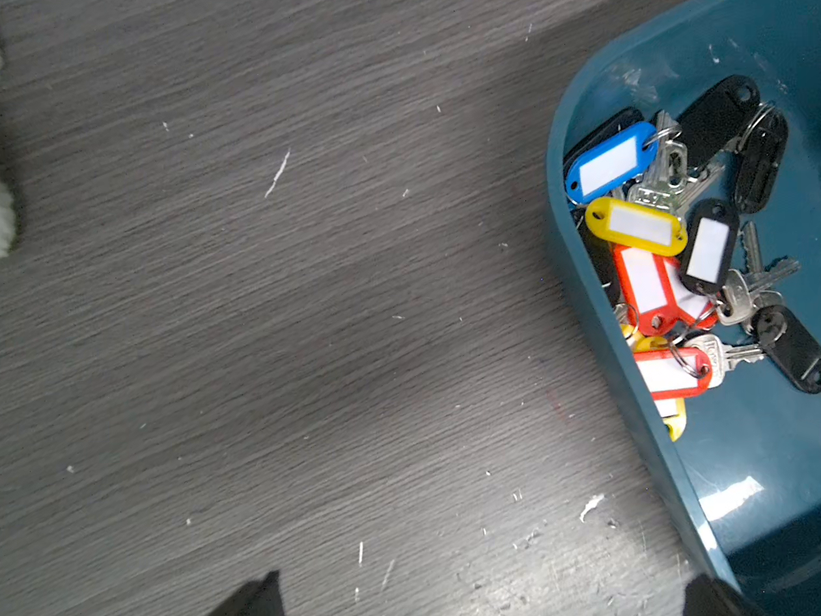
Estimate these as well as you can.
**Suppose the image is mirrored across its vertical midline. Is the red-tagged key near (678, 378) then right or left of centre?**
left

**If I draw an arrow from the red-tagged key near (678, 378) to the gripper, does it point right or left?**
left

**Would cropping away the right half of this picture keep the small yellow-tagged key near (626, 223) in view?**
no

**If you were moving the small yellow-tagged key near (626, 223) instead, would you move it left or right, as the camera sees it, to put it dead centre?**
left

